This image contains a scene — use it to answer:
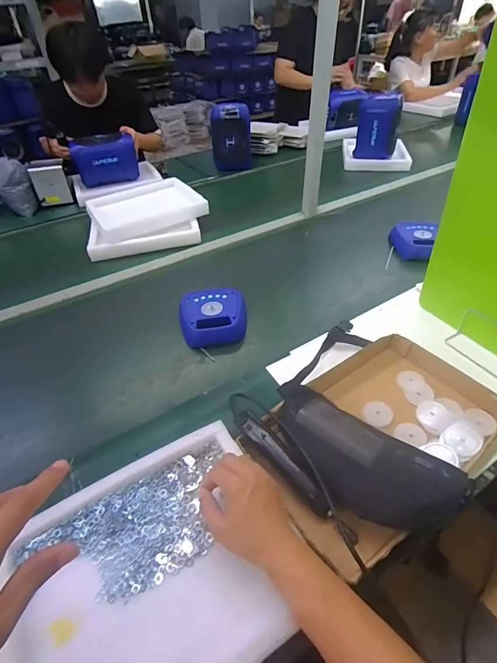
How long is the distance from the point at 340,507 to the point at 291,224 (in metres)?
0.969

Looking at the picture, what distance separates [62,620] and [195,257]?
35.55 inches

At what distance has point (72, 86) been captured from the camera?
1464 millimetres

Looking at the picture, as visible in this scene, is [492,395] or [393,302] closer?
[492,395]

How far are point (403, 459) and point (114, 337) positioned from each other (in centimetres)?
99.8

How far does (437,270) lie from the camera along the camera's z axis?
74.8 cm

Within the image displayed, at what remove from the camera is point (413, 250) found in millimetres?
983

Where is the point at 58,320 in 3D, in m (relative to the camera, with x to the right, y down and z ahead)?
(-0.549, -0.033, 1.017)

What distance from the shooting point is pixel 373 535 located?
19.09 inches

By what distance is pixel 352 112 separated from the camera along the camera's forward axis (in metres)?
1.894

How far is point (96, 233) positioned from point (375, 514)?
1.110 m

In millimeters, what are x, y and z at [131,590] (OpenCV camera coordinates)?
(-149, 329, 449)

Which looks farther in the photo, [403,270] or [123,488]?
[403,270]

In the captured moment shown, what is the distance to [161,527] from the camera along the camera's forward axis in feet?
1.639

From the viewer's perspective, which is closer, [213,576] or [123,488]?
[213,576]

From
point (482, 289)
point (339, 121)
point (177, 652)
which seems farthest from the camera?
point (339, 121)

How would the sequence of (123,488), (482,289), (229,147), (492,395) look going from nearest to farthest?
(123,488) < (492,395) < (482,289) < (229,147)

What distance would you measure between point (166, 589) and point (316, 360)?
1.400 feet

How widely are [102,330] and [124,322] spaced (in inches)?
2.88

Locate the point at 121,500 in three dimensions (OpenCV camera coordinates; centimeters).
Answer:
(-18.8, 24.9, 51.9)

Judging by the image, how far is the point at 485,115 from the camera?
0.541 m

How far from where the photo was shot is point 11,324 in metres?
0.941

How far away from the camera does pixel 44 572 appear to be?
0.272 metres
